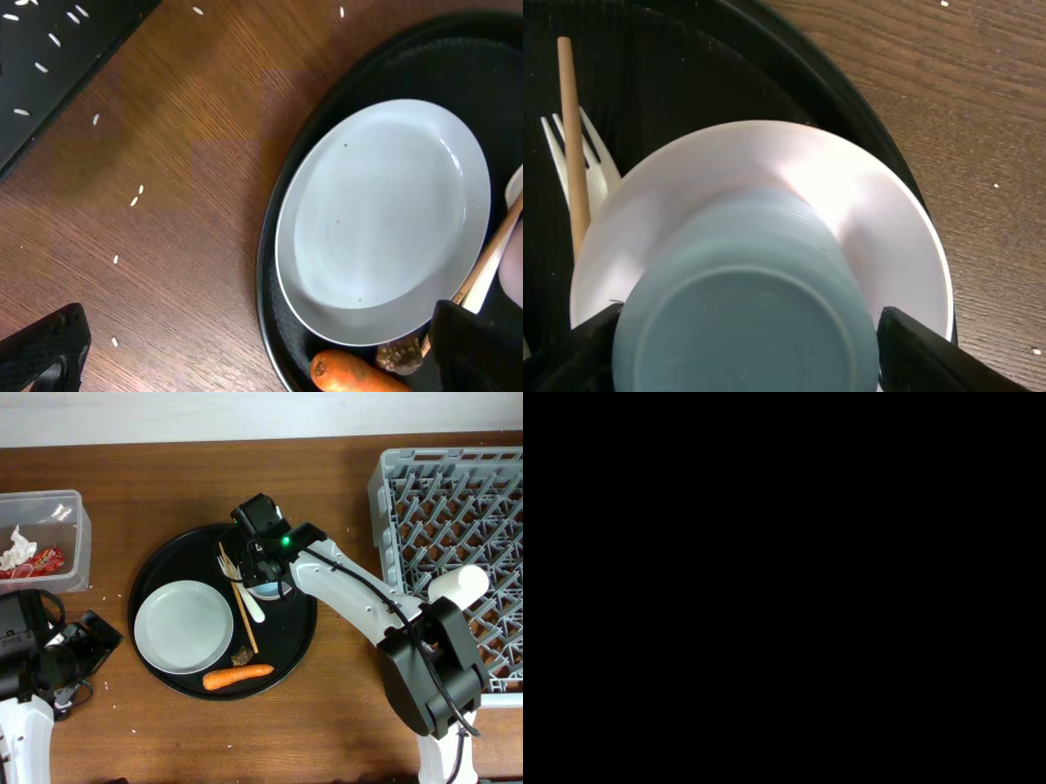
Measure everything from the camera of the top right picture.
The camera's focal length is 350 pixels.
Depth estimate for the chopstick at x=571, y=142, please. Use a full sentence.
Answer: The distance from the camera to the chopstick at x=571, y=142 is 5 inches.
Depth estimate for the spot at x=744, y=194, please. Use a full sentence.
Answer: The distance from the camera to the spot at x=744, y=194 is 4 inches.
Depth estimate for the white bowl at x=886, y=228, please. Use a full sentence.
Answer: The distance from the camera to the white bowl at x=886, y=228 is 5 inches.
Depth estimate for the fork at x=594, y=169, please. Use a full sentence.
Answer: The distance from the camera to the fork at x=594, y=169 is 5 inches.
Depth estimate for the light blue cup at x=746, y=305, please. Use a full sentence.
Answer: The distance from the camera to the light blue cup at x=746, y=305 is 3 inches.
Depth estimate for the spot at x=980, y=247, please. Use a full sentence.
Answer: The distance from the camera to the spot at x=980, y=247 is 7 inches.
